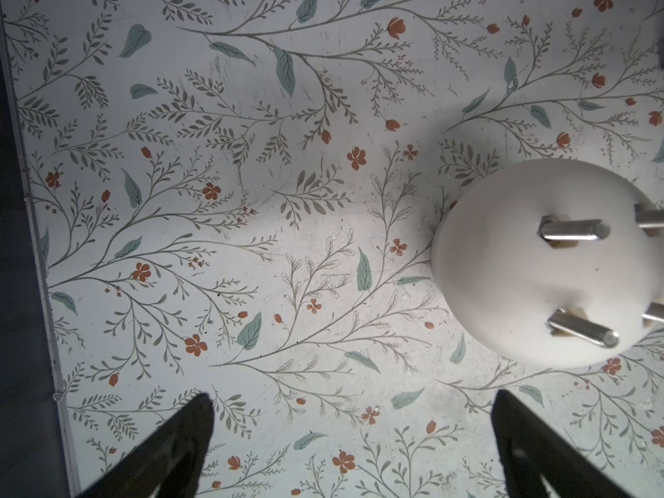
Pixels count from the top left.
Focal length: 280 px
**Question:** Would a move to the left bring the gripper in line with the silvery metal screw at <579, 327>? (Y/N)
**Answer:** N.

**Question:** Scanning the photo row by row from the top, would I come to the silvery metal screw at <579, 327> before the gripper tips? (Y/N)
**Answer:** Y.

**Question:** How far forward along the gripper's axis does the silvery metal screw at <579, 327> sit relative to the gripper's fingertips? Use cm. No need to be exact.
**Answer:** 3

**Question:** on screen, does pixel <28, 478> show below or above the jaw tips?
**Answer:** Below.

